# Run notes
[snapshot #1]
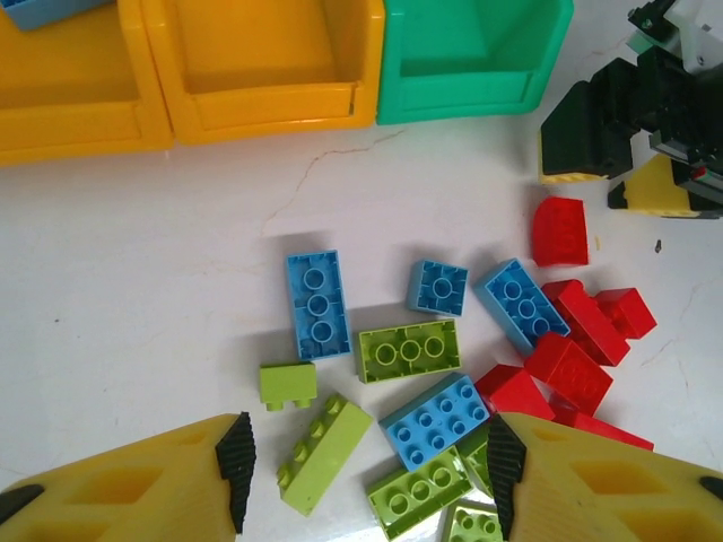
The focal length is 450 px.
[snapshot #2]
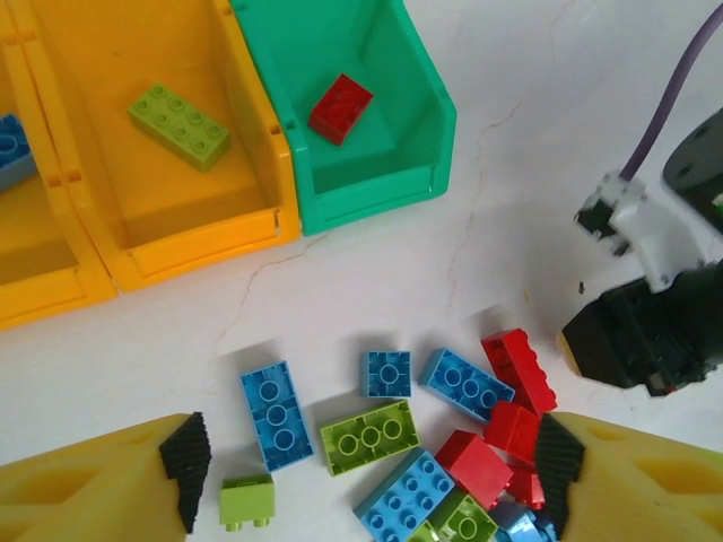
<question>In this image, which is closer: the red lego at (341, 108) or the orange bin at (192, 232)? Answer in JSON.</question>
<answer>{"result": "orange bin"}</answer>
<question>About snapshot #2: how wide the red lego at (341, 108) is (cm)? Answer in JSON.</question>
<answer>{"result_cm": 3.4}</answer>
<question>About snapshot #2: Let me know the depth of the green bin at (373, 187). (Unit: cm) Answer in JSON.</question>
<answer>{"result_cm": 31.5}</answer>
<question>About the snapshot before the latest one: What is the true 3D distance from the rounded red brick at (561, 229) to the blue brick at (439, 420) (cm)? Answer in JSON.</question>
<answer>{"result_cm": 15.5}</answer>
